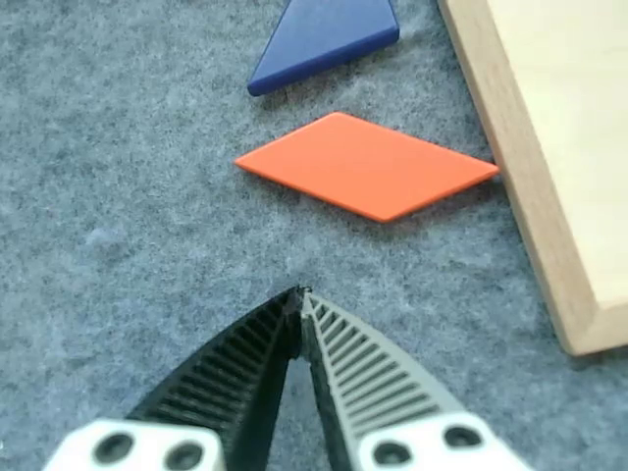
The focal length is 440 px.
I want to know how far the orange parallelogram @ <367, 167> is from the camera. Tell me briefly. The orange parallelogram @ <367, 167> sits 123 mm from the camera.
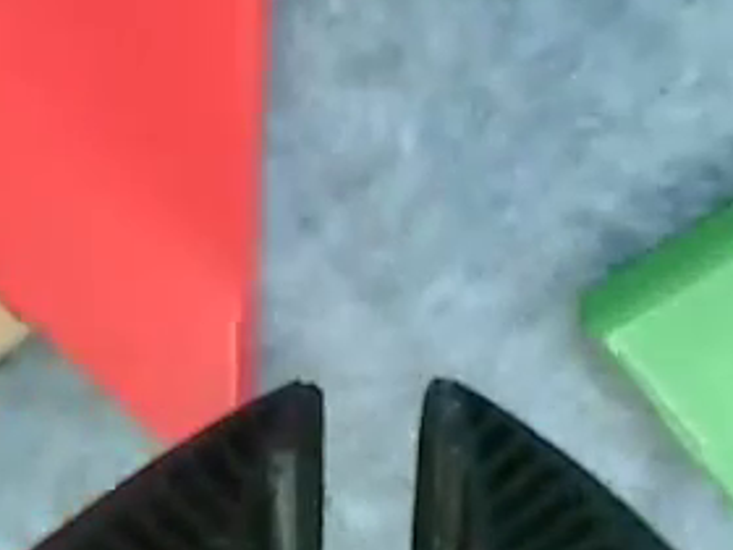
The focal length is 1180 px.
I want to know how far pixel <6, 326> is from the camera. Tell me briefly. Pixel <6, 326> sits 138 mm from the camera.
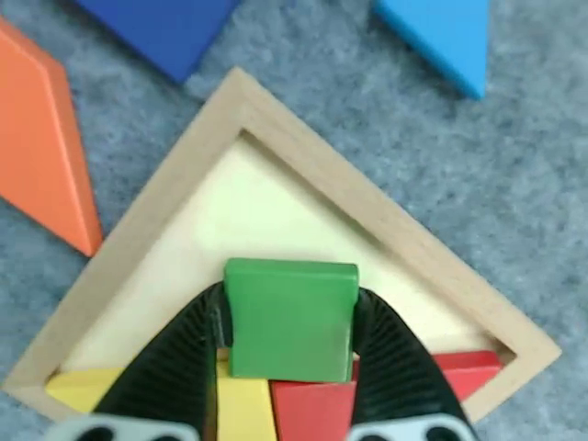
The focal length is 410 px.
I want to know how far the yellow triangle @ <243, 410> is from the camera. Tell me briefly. The yellow triangle @ <243, 410> sits 127 mm from the camera.
